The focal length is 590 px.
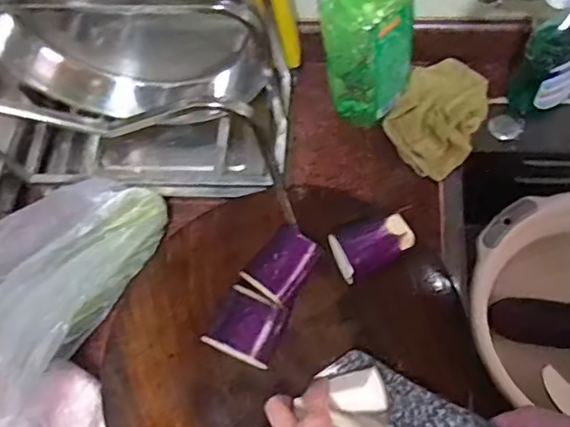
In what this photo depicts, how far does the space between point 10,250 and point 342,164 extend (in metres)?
0.351

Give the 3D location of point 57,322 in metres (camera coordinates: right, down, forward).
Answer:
(-0.187, 0.091, 0.516)

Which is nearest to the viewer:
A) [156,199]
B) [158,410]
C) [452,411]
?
[452,411]

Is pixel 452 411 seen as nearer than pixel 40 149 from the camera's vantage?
Yes

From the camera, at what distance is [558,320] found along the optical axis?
700 mm

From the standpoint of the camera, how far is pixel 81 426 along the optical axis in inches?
21.86

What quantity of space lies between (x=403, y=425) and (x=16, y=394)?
31.2 cm

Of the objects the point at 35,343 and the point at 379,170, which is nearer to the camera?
the point at 35,343

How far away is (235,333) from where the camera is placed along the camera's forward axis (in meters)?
0.524

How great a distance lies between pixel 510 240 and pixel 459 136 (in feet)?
0.498

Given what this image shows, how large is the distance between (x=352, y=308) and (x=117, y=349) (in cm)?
23.1

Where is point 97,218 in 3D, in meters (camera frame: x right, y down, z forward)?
(-0.184, 0.004, 0.605)

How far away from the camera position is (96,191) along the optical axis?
0.627 meters

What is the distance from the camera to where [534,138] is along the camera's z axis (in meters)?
0.798

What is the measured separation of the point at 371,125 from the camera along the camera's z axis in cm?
68.5

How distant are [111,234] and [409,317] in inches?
11.87

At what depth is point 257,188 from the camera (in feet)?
2.107

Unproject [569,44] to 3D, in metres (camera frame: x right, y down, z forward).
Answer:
(0.292, -0.173, 0.577)

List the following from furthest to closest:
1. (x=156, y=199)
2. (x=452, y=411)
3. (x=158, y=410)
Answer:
1. (x=156, y=199)
2. (x=158, y=410)
3. (x=452, y=411)

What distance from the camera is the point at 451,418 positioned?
0.497m

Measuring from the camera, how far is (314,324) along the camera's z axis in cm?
58.4

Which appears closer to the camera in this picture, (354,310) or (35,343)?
(35,343)

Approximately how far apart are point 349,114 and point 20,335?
39.4cm
